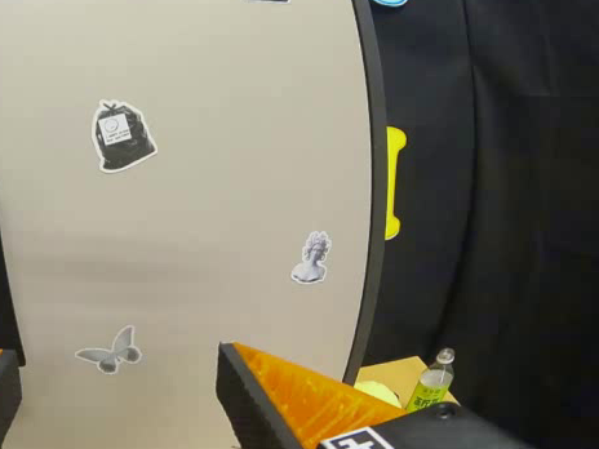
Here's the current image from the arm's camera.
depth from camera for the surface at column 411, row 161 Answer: 1001mm
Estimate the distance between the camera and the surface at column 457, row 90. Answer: 1004mm
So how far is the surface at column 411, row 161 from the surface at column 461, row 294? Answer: 447mm
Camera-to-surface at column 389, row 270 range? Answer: 1061mm
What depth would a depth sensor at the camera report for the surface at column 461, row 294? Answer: 1121mm
